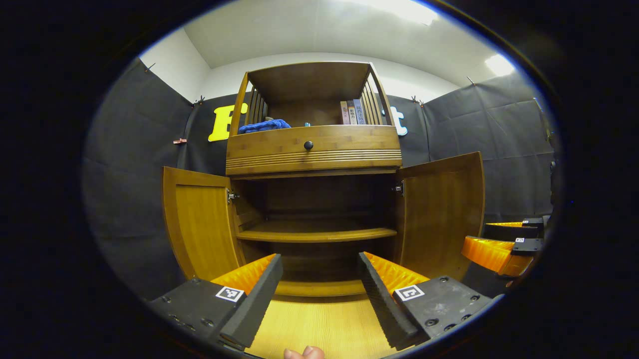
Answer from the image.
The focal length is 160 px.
**Question:** distance camera point [395, 78]
**Answer:** 107.8 cm.

**Question:** Depth estimate for point [259, 181], please.
**Answer:** The depth is 76.4 cm.

**Question:** Depth reading at point [378, 158]?
**Answer:** That's 44.3 cm.

**Question:** How much farther into the scene does point [429, 118] lie than point [220, 259]?
**Answer:** Point [429, 118] is farther by 65.2 cm.

**Question:** Which object lies further away from the lens, point [206, 217] or point [245, 88]?
**Answer:** The farther one is point [245, 88].

**Question:** What's the length of the vector from point [206, 217] to point [429, 118]?
**Answer:** Estimated: 154.3 cm.

**Question:** What's the distance between point [259, 181] and point [395, 78]?
**Answer:** Close to 155.7 cm.

